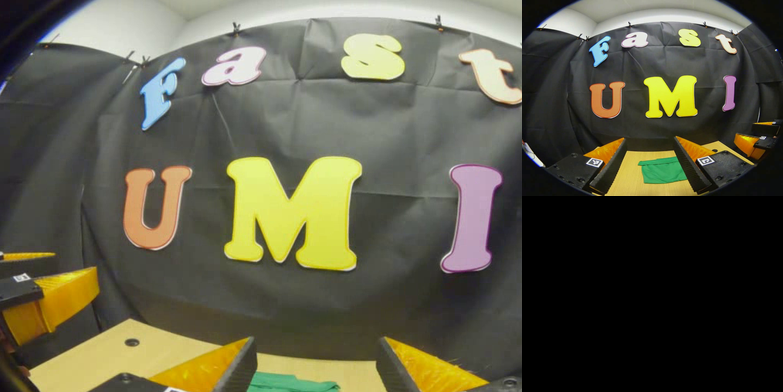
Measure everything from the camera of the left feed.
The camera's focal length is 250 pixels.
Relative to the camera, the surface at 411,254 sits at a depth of 0.487 metres.
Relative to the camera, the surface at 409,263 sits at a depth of 0.486 metres.
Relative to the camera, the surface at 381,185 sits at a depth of 0.552 metres.
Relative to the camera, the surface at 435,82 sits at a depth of 0.555 metres.
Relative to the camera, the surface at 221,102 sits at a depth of 0.758 metres.
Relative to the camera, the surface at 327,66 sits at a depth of 0.661 metres.
